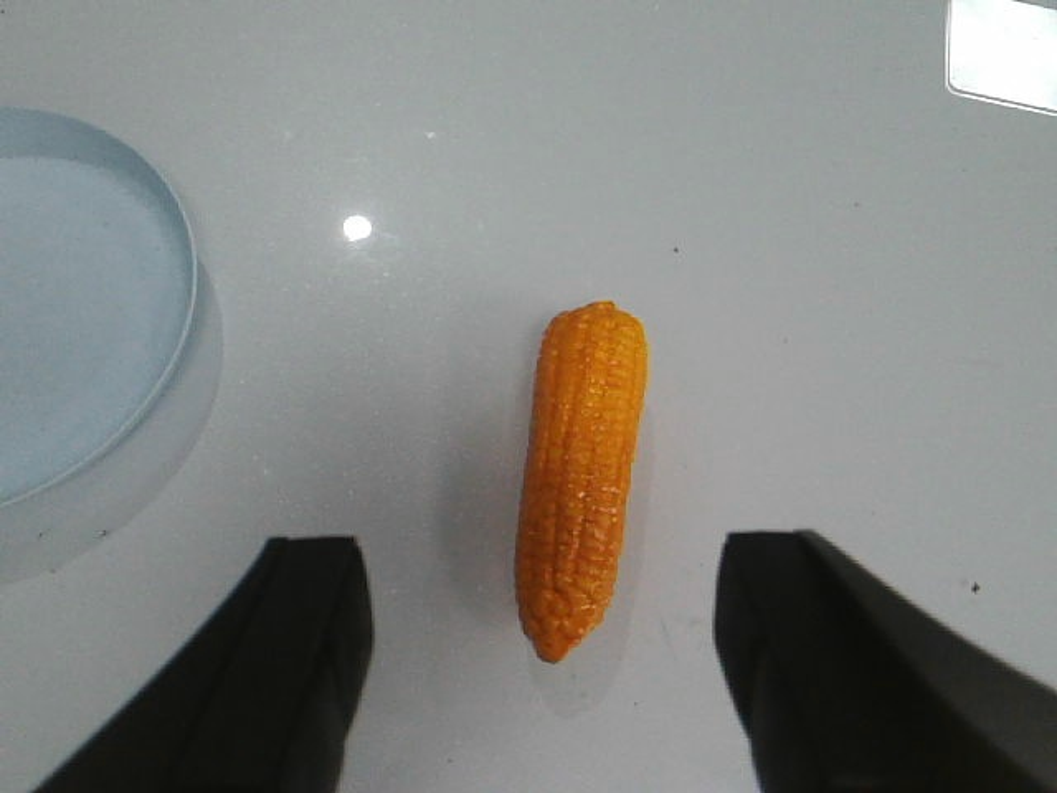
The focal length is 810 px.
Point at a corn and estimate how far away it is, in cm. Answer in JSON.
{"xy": [592, 354], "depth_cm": 30.9}
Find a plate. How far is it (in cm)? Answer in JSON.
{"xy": [96, 246], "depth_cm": 35.9}
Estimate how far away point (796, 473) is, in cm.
34.4
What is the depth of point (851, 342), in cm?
36.8
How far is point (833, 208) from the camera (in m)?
0.393
